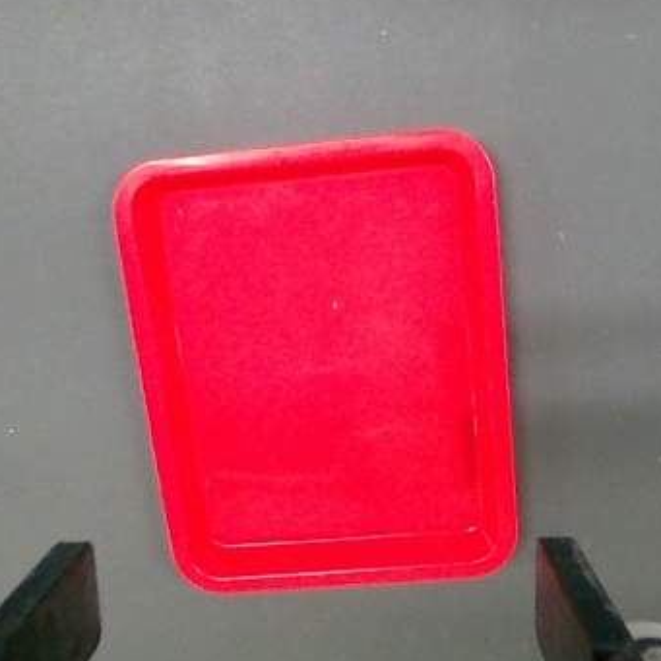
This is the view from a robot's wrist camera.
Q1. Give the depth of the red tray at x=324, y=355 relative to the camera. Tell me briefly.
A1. About 564 mm.

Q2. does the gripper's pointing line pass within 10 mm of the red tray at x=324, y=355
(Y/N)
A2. N

